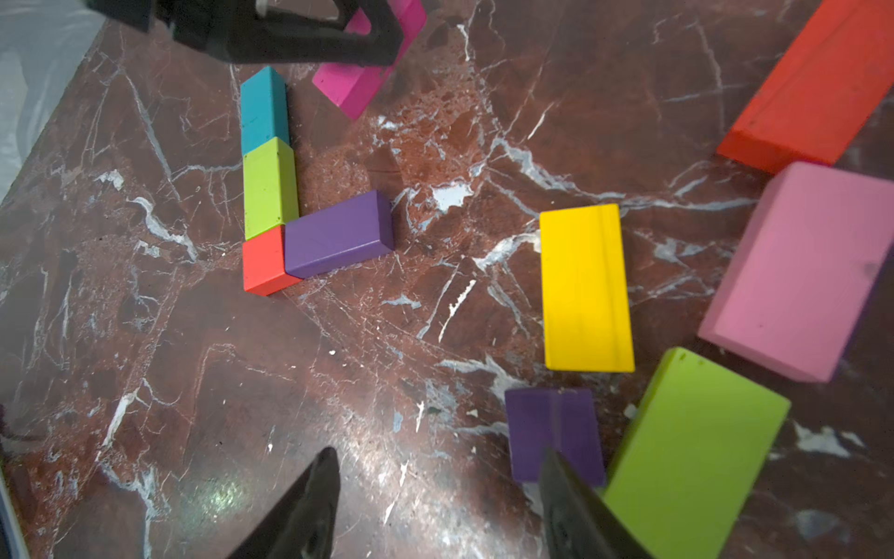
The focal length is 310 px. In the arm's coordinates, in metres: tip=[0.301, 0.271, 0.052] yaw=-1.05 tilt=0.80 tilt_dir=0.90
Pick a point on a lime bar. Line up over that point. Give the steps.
Lime bar: pixel (696, 443)
Where the gripper would land: (474, 435)
Offset right in the image ≈ 0.074 m
Offset up in the image ≈ 0.005 m, ignoring height (the point only appears below the landing spot because of the viewpoint)
Image right, in the arm's axes = (cos(yaw), sin(yaw)) = (cos(-1.05), sin(-1.05)) = (0.498, -0.867)
Image up, in the arm's axes = (-sin(yaw), cos(yaw)) = (0.867, 0.498)
Move = offset right × image right + offset up × image up = 0.074 × (0.498, -0.867) + 0.005 × (0.867, 0.498) = (0.041, -0.062) m
New position = tip + move = (0.301, 0.271) + (0.041, -0.062) = (0.342, 0.209) m
Length of the move = √(0.041² + (-0.062)²) = 0.074 m
Lined up to begin with (within 0.02 m)? 0.074 ≥ 0.02, so no
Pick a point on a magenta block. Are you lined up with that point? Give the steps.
Magenta block: pixel (783, 313)
Where the gripper would land: (474, 435)
Offset right in the image ≈ 0.102 m
Offset up in the image ≈ 0.042 m
Image right, in the arm's axes = (cos(yaw), sin(yaw)) = (cos(-1.05), sin(-1.05)) = (0.498, -0.867)
Image up, in the arm's axes = (-sin(yaw), cos(yaw)) = (0.867, 0.498)
Move = offset right × image right + offset up × image up = 0.102 × (0.498, -0.867) + 0.042 × (0.867, 0.498) = (0.087, -0.068) m
New position = tip + move = (0.301, 0.271) + (0.087, -0.068) = (0.388, 0.203) m
Length of the move = √(0.087² + (-0.068)²) = 0.110 m
Lined up (within 0.02 m)? 0.110 ≥ 0.02, so no
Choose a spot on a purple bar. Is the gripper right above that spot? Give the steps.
Purple bar: pixel (346, 234)
Where the gripper would land: (474, 435)
Offset right in the image ≈ -0.062 m
Offset up in the image ≈ 0.087 m
Image right, in the arm's axes = (cos(yaw), sin(yaw)) = (cos(-1.05), sin(-1.05)) = (0.498, -0.867)
Image up, in the arm's axes = (-sin(yaw), cos(yaw)) = (0.867, 0.498)
Move = offset right × image right + offset up × image up = -0.062 × (0.498, -0.867) + 0.087 × (0.867, 0.498) = (0.045, 0.097) m
New position = tip + move = (0.301, 0.271) + (0.045, 0.097) = (0.346, 0.368) m
Length of the move = √(0.045² + 0.097²) = 0.107 m
Lined up (within 0.02 m)? 0.107 ≥ 0.02, so no
